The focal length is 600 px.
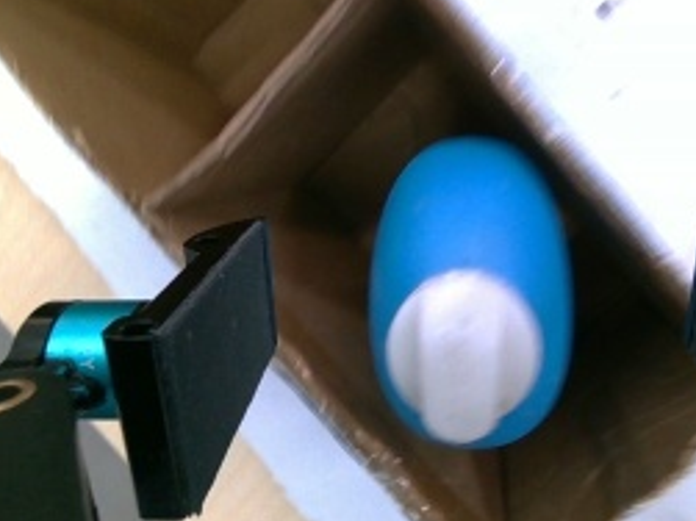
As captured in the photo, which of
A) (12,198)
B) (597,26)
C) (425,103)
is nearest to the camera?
(597,26)

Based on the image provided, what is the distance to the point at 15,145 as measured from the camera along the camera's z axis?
12.97 inches

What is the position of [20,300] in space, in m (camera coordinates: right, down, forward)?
(-0.174, 0.021, 0.349)

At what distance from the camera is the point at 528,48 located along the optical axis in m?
0.265

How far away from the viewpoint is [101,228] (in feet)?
1.079

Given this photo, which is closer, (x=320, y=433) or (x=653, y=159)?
(x=653, y=159)

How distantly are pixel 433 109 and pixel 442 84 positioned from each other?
0.013m

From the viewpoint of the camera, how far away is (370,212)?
0.318 metres

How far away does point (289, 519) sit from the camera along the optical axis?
34.1 cm

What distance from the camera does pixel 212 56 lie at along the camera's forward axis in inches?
12.89

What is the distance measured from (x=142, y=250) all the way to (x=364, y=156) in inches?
4.89

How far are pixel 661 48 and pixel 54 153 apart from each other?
0.301 meters

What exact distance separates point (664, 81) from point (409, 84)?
0.121 metres

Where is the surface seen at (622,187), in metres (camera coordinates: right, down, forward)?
(0.129, -0.035, 0.268)

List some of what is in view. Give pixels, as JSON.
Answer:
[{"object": "white cap", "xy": [461, 353]}, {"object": "bottle", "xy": [472, 245]}]

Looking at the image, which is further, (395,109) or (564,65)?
(395,109)

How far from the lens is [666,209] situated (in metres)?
0.266

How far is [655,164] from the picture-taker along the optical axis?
10.38 inches
